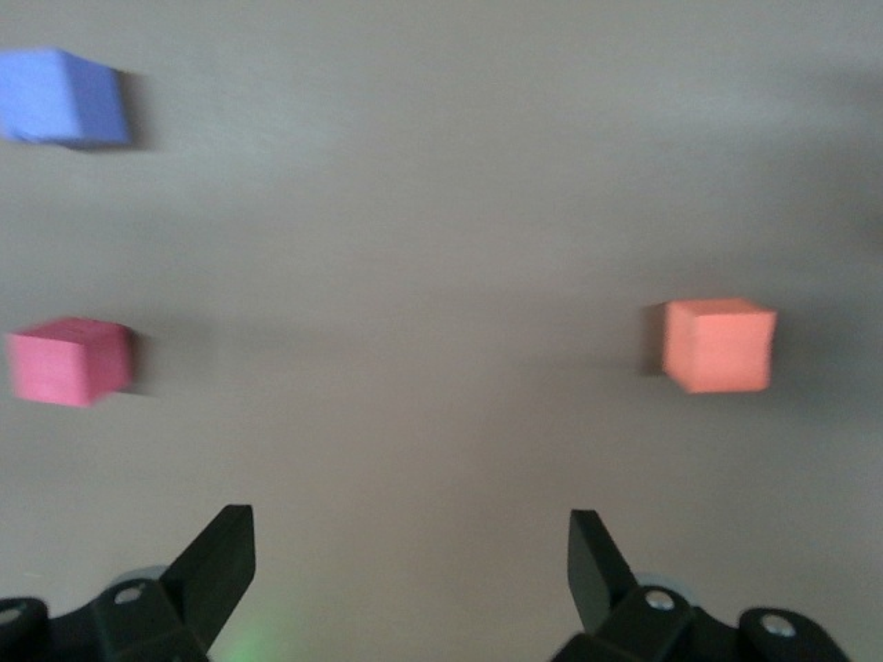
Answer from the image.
With pixel x growing to the right, is the red-pink cube at x=69, y=362's x-coordinate smaller or larger than the gripper's in the camera image? smaller
Suppose the foam cube at x=719, y=338 got nudged directly toward the red-pink cube at x=69, y=362. Would it move to the left or right in the image? left
